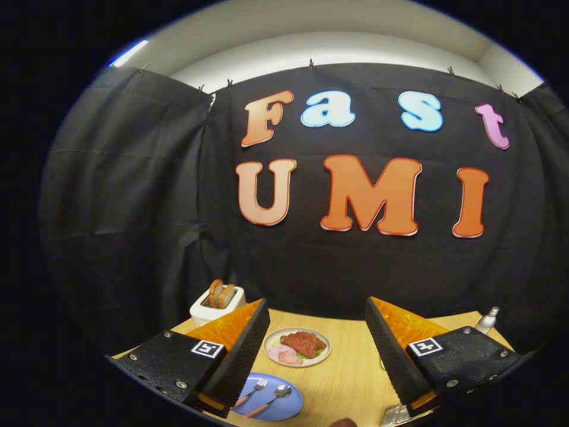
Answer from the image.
1. What's the z-distance of the spot at column 197, row 273 from the camera? [cm] Leave out the unit.
94.3
2. Quick one: depth of the spot at column 275, row 207? [cm] Leave out the unit.
80.4
3. Is the gap between the camera and the spot at column 358, row 280 smaller than 50 cm? Yes or no?
no
4. Which is more close to camera, the spot at column 275, row 357 or the spot at column 347, row 265?
spot at column 275, row 357
5. How far is the spot at column 275, row 357 located from the spot at column 364, row 214? [cm] Leave out the unit.
61.2
6. At what distance from the camera does the spot at column 364, row 214 appear? [cm] Leave out the unit.
64.1
7. More than 40 cm between the camera and the spot at column 198, row 170? Yes or no?
yes
8. What distance separates the spot at column 197, row 273 from the spot at column 358, row 280? [cm] Leave out the unit.
81.6
